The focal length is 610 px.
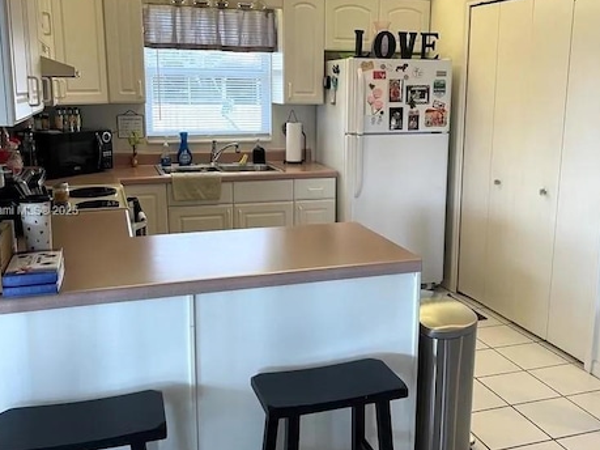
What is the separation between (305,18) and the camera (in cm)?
419

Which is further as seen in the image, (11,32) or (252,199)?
(252,199)

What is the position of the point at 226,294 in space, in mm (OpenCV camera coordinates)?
(-214, 205, 1798)

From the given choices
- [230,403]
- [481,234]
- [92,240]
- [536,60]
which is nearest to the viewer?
[230,403]

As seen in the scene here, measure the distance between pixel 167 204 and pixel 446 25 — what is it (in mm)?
2284

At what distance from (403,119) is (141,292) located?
264cm

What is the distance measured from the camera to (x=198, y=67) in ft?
14.5

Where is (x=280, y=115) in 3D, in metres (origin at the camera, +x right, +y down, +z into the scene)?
(-0.15, -0.83, 4.60)

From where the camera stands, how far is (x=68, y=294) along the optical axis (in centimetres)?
165

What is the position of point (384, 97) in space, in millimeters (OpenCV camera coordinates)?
(549, -822, 3865)

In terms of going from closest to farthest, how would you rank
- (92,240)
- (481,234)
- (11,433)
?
(11,433) < (92,240) < (481,234)

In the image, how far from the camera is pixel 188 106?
14.6 ft

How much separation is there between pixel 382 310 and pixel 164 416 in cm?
75

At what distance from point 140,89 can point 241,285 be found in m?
2.62

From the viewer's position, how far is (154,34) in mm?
4083

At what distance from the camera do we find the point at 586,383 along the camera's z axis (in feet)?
9.81

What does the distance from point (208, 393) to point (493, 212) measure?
2.54 metres

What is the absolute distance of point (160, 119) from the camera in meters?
4.41

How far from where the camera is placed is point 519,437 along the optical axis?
2.55 metres

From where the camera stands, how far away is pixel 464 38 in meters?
3.97

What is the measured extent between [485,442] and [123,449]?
1494mm

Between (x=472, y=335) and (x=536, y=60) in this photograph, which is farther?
(x=536, y=60)

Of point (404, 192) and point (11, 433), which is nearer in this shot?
point (11, 433)
